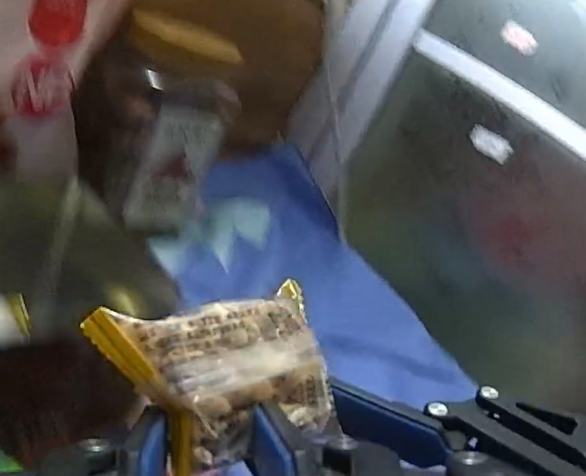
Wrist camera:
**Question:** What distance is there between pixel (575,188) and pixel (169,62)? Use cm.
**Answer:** around 39.2 centimeters

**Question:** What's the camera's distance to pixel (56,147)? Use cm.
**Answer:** around 36.6 centimeters

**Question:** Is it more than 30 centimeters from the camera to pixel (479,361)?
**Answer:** yes

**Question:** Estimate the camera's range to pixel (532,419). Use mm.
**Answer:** around 190 millimeters

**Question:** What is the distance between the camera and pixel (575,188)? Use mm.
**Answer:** around 514 millimeters

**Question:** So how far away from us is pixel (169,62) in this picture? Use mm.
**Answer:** around 391 millimeters

